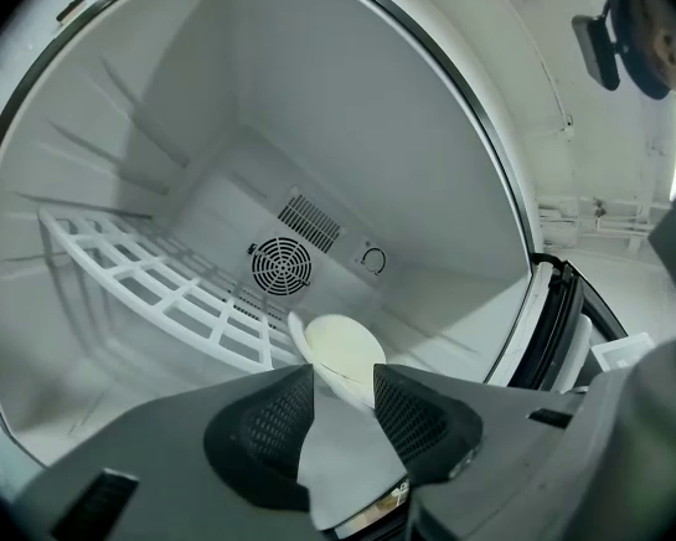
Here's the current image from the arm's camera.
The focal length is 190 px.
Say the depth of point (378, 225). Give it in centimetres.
In camera coordinates, point (378, 225) has a depth of 28 centimetres.
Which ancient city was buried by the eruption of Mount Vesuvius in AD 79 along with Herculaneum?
Pompeii
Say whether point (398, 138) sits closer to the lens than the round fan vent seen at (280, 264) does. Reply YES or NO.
YES
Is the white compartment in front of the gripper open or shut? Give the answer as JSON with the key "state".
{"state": "open"}
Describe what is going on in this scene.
A gripper with dark textured pads is holding a white object with a pale, rounded part in front of a white compartment that looks like the inside of a small fridge. A white rack with a grid of openings sits inside, and there are vents on the back wall. Outside the compartment, a pale ceiling and wall with some pipes can be seen.
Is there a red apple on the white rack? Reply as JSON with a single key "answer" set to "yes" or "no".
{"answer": "no"}
